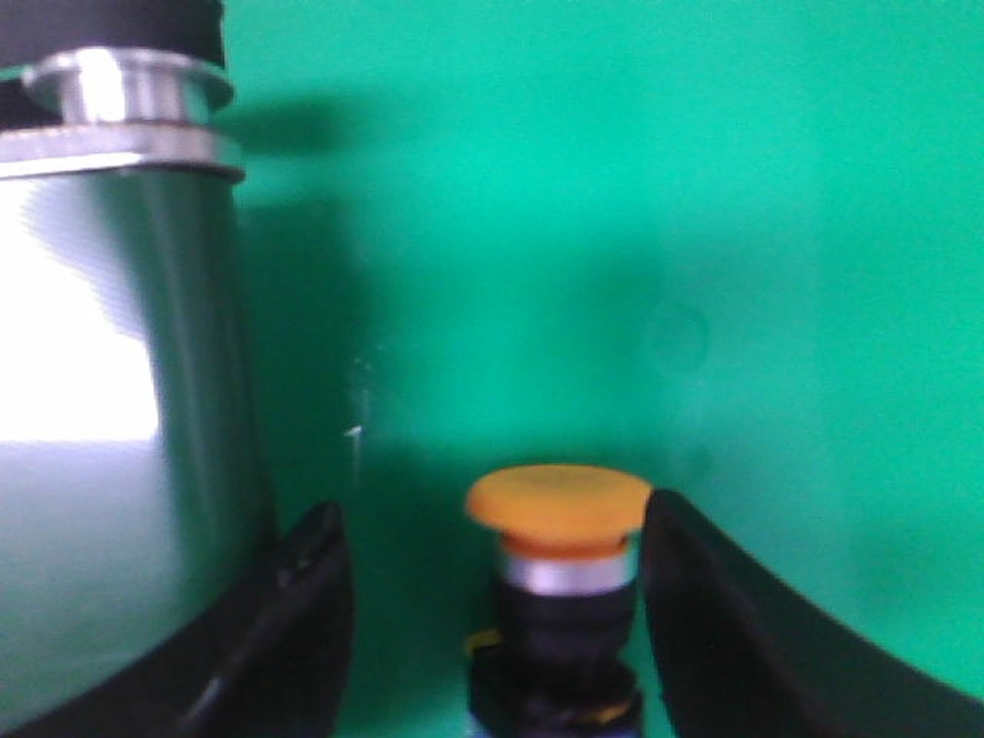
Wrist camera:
(1) If the robot was trying to centre the shiny metal cylinder at (106, 386), did its aim overshoot to the left?
Solution: No
(2) An arrow in the image starts at the shiny metal cylinder at (106, 386) and ends at the button at (555, 531). Ignoring vertical movement, which way does it point, right or left?
Solution: Right
(3) If the photo were read like a map with north at the top, which of the green belt at (617, 232) or the shiny metal cylinder at (106, 386) would be further south?
Solution: The shiny metal cylinder
(4) Moving the green belt at (617, 232) and the shiny metal cylinder at (106, 386) only sideways so that one eclipses the other as seen from the camera, which does the eclipsing, the green belt at (617, 232) or the shiny metal cylinder at (106, 386)?
Solution: The shiny metal cylinder
(5) Does the shiny metal cylinder at (106, 386) fail to be farther from the camera than the green belt at (617, 232)?
Solution: Yes
